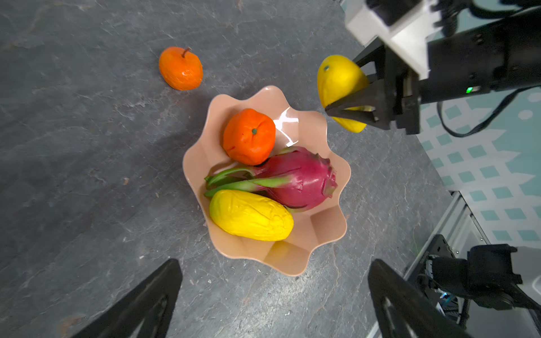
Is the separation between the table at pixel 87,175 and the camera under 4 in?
no
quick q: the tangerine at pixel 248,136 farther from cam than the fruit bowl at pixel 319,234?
no
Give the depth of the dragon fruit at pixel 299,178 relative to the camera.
~9.6 in
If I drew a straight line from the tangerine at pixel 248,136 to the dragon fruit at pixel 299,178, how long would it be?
~3.2 in
